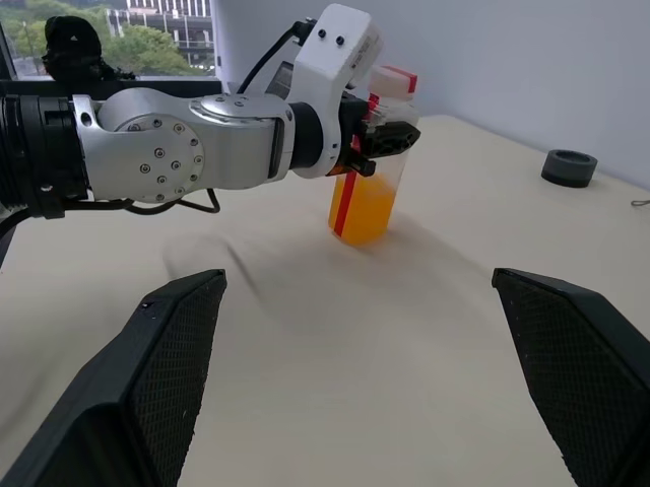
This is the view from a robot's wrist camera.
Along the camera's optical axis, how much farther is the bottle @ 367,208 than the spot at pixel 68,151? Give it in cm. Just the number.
16.6
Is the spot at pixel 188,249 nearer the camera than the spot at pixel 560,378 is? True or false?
false
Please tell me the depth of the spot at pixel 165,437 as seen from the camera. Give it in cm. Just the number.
6.6
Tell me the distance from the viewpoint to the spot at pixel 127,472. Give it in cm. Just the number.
6.1
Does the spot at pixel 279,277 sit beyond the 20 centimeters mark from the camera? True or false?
true
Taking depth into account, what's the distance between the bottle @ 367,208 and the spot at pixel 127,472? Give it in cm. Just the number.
33.7
